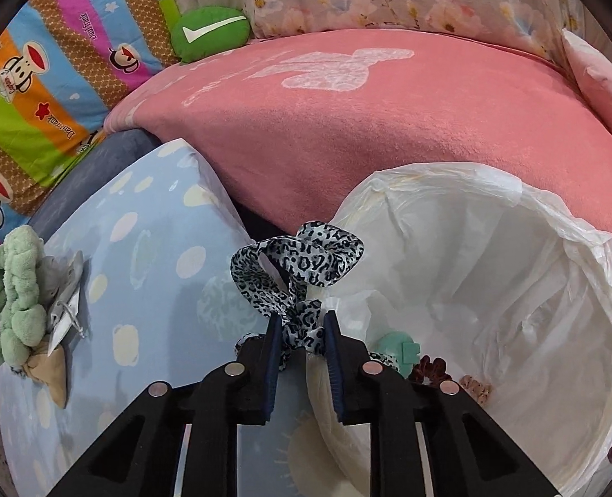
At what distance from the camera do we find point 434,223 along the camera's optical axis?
7.60 inches

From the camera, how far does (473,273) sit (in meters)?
0.227

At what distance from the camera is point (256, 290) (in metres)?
0.140

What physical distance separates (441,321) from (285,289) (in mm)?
245

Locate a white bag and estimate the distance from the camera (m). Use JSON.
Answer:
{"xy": [505, 270], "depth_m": 0.194}

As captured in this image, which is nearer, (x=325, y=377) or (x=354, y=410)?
(x=354, y=410)

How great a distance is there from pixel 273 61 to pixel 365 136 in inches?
13.86

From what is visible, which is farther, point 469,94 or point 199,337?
point 469,94

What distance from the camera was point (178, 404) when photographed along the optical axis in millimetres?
59

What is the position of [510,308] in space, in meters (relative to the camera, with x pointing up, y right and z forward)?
(-0.063, 0.226, 0.207)

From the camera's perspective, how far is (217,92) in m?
0.333

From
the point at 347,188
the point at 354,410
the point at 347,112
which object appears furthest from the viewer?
the point at 347,188

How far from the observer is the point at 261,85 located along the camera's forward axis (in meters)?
0.289

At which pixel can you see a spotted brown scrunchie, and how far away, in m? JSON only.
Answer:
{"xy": [477, 386], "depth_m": 0.238}

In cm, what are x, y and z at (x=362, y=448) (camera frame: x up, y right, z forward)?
(-8.7, 2.5, 8.3)

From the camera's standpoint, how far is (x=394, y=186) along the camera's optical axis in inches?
6.53

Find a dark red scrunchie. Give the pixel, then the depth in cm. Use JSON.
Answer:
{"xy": [428, 368], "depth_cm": 28.5}

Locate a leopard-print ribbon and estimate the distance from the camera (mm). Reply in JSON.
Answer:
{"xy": [298, 262], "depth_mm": 129}

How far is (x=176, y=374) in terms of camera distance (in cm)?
13.3

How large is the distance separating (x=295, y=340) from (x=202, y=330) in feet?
0.249

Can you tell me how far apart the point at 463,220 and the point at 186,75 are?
0.807m
